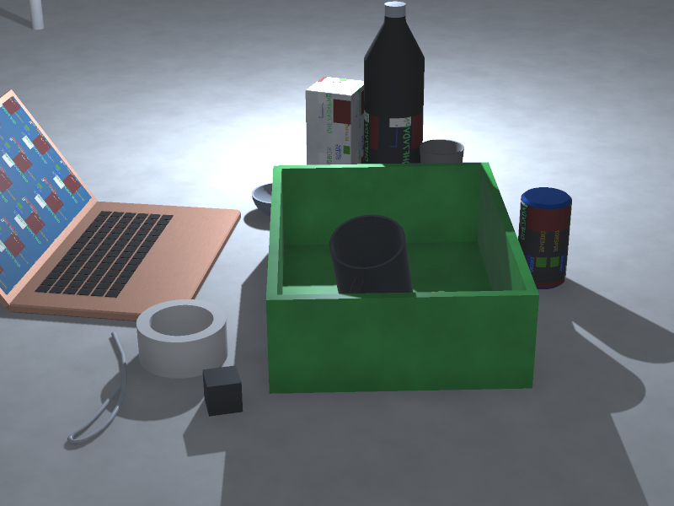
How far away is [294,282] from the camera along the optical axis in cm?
162.4

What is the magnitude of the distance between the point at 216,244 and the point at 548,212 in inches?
18.52

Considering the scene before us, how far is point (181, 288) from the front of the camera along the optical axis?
1589 millimetres

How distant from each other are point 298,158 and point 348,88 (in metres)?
0.287

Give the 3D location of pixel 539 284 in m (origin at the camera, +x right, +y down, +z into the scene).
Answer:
(0.267, 0.042, 1.600)

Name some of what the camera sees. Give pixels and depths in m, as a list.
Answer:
- block (222, 390): 1.329 m

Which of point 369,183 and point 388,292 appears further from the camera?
point 369,183

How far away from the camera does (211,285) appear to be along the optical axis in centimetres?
162.4

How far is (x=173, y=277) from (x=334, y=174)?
0.265 metres

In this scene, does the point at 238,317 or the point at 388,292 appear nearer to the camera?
the point at 388,292

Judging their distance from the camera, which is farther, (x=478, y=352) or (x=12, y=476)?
(x=478, y=352)

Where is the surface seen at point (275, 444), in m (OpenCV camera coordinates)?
(-0.066, 0.203, 1.290)

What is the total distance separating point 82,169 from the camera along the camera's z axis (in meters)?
2.007

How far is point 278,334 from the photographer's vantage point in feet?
4.419

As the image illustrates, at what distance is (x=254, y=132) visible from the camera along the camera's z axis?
2.159 meters

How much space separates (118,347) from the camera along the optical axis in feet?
4.814

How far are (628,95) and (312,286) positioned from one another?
3.261 ft

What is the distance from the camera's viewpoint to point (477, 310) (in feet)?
4.399
